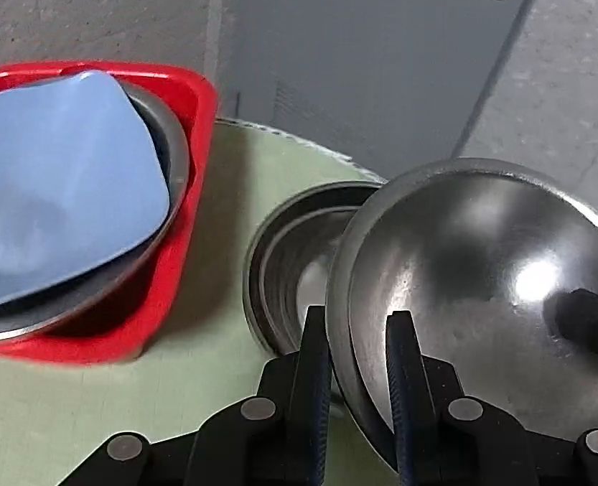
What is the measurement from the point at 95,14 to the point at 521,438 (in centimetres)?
120.0

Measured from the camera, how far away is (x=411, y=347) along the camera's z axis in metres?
0.10

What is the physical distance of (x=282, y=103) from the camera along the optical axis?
51.35 inches

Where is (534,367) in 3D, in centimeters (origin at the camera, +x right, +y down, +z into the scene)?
(8.9, 5.0, 15.1)

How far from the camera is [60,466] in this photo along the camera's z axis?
0.691ft

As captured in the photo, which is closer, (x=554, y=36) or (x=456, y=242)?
(x=456, y=242)

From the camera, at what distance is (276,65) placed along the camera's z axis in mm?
1237

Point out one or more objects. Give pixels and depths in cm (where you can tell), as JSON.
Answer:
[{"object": "nested steel bowls", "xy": [295, 261]}, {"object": "steel bowl", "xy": [492, 283], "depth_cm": 16.7}, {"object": "red bin", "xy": [200, 120]}]

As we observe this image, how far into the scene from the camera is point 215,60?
133.6 centimetres

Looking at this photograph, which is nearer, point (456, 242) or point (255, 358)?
point (456, 242)

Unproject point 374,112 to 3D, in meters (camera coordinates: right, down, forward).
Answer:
(0.179, -0.315, 1.034)

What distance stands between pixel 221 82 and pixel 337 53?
1.720 feet

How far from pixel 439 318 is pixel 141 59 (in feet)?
4.04

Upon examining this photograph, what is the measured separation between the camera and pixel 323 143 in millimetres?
1245

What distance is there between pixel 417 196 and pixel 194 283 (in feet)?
0.59

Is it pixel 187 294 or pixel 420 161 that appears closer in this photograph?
pixel 187 294

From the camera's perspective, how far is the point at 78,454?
21.7 cm

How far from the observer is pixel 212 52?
1.30m
